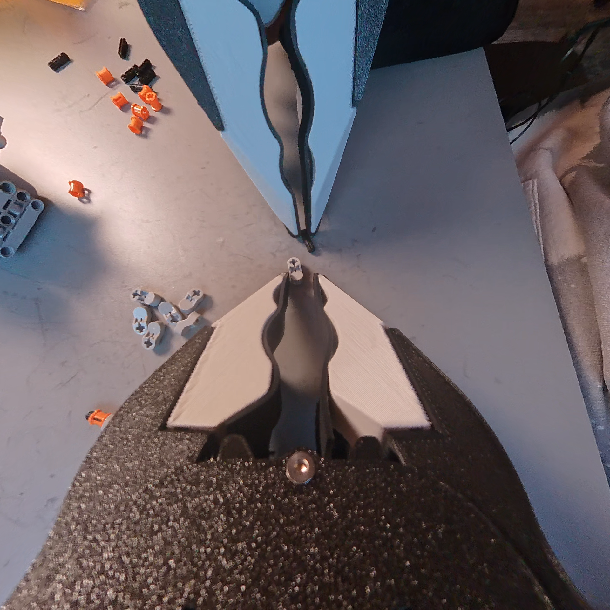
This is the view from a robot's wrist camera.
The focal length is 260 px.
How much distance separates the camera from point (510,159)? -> About 17.7 centimeters
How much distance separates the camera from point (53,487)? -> About 12.9 centimeters
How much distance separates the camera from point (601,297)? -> About 13.4 centimeters
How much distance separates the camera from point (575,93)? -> About 23.2 centimeters
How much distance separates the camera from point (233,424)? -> About 6.4 centimeters
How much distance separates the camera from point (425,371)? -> About 7.9 centimeters
